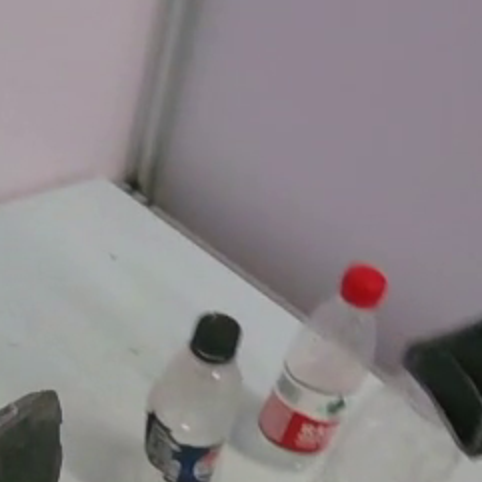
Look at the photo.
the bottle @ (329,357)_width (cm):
5.9
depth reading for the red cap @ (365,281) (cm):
54.2
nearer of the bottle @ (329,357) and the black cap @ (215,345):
black cap
